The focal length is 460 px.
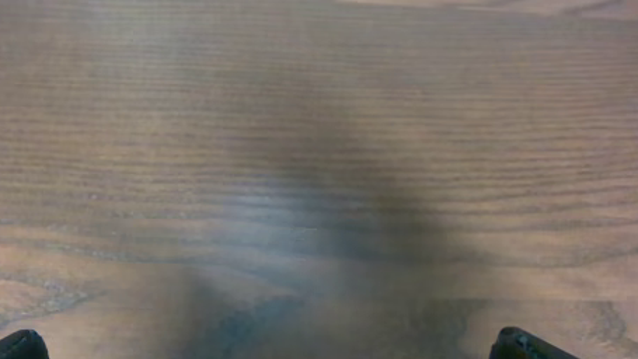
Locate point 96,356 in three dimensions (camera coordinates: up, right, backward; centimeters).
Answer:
(-6.6, -8.3, -15.8)

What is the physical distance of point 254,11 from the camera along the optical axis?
0.866 feet

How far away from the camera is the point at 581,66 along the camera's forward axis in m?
0.283

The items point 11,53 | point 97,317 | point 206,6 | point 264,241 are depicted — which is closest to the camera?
point 97,317

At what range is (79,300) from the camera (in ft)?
0.547

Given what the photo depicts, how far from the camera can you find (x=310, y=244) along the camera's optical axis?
19.7 centimetres

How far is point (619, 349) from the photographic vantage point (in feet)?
0.648

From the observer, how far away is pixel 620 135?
10.26 inches

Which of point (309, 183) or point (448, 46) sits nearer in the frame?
point (309, 183)

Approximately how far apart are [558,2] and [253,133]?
22.2 centimetres

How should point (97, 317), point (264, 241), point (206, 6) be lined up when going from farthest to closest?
1. point (206, 6)
2. point (264, 241)
3. point (97, 317)

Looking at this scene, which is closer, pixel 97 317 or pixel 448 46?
pixel 97 317

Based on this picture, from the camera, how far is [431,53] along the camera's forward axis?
269mm

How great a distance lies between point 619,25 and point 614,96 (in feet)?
0.204

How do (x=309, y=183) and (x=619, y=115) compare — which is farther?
(x=619, y=115)

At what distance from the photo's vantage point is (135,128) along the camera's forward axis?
211 millimetres

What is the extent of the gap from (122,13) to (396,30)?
156 mm

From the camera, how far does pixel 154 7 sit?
0.832 feet

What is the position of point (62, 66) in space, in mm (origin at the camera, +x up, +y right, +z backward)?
(58, -132, -222)

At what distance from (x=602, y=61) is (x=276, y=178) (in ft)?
0.692

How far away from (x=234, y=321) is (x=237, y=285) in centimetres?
1.5

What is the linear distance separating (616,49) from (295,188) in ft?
0.725

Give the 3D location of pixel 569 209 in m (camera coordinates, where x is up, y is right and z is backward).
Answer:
(-0.015, 0.118, -0.230)
